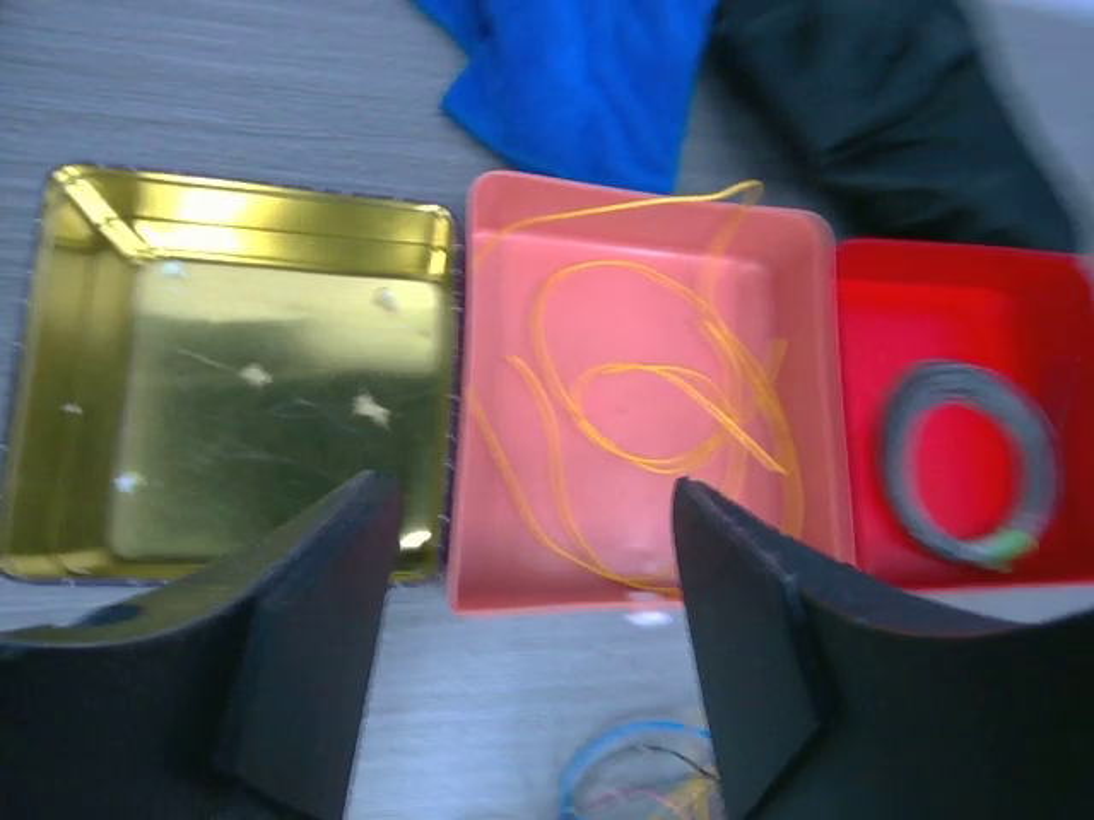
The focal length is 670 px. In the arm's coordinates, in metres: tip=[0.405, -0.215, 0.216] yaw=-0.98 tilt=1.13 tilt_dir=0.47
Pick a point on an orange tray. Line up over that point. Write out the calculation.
Orange tray: at (770, 289)
Spot straight below the gripper: (453, 531)
Offset right in the image ≈ 0.183 m
Offset up in the image ≈ 0.144 m
Image right, in the arm's axes = (cos(yaw), sin(yaw)) = (cos(-0.98), sin(-0.98)) = (0.557, -0.830)
Image up, in the arm's axes = (-sin(yaw), cos(yaw)) = (0.830, 0.557)
Move = offset right × image right + offset up × image up = 0.183 × (0.557, -0.830) + 0.144 × (0.830, 0.557) = (0.221, -0.072) m
Goal = tip + move = (0.405, -0.215) + (0.221, -0.072) = (0.626, -0.287) m
Length of the move = √(0.221² + (-0.072)²) = 0.232 m
Lined up to begin with (within 0.02 m)? 0.232 ≥ 0.02, so no
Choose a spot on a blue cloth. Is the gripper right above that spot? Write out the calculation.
Blue cloth: at (575, 89)
Spot straight below the gripper: (453, 531)
Offset right in the image ≈ 0.057 m
Offset up in the image ≈ 0.230 m
Image right, in the arm's axes = (cos(yaw), sin(yaw)) = (cos(-0.98), sin(-0.98)) = (0.557, -0.830)
Image up, in the arm's axes = (-sin(yaw), cos(yaw)) = (0.830, 0.557)
Move = offset right × image right + offset up × image up = 0.057 × (0.557, -0.830) + 0.230 × (0.830, 0.557) = (0.223, 0.081) m
Goal = tip + move = (0.405, -0.215) + (0.223, 0.081) = (0.628, -0.134) m
Length of the move = √(0.223² + 0.081²) = 0.237 m
Lined up (within 0.02 m)? 0.237 ≥ 0.02, so no
